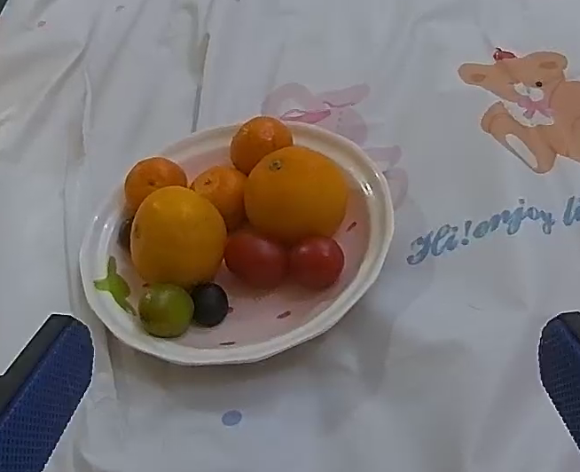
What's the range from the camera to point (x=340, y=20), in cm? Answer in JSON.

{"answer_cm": 49.2}

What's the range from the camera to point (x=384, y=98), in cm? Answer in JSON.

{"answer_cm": 40.8}

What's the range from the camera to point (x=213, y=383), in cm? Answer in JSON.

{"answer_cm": 28.5}

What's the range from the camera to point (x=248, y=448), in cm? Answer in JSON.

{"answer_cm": 25.7}

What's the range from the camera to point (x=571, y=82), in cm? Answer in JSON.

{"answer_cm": 37.1}

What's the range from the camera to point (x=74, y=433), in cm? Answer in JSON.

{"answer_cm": 27.1}

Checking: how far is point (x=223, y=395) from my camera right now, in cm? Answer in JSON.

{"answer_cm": 28.0}

